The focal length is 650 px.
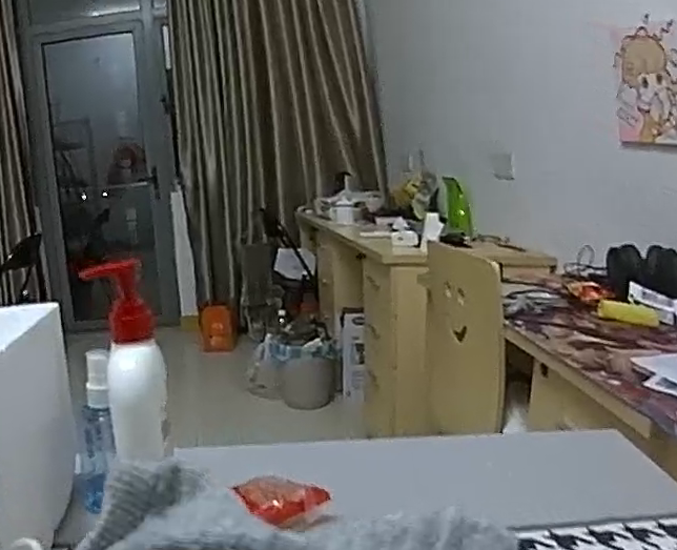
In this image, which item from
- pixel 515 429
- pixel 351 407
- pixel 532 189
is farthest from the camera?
pixel 351 407

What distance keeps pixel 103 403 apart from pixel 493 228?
2210 mm

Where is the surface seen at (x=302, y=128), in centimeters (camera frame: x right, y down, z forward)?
(-18.1, -88.9, 386.3)

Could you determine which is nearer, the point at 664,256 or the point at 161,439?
the point at 161,439

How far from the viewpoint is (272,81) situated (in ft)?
12.38

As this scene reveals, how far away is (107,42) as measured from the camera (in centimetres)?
374.9

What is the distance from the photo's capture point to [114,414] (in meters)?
0.39

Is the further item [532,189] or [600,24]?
[532,189]

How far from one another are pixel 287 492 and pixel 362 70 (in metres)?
3.71

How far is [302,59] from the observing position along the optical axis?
380.8 cm

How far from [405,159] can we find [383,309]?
5.469 ft

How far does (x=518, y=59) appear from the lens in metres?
2.12

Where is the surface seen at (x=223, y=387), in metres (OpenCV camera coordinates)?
(-0.533, 0.521, 2.921)

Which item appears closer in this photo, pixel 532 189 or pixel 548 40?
pixel 548 40

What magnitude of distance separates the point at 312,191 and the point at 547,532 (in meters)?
3.55

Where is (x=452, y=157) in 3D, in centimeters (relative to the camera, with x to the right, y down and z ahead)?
(52.1, -53.8, 283.7)

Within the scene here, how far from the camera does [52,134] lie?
373.9 cm

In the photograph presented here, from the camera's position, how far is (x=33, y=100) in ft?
11.95

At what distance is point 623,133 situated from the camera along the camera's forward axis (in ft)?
5.18

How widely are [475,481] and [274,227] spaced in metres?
2.89

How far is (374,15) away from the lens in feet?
12.18

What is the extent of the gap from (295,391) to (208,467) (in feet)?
7.00

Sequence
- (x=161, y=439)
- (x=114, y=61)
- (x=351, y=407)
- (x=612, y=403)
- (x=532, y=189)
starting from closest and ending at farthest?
(x=161, y=439)
(x=612, y=403)
(x=532, y=189)
(x=351, y=407)
(x=114, y=61)
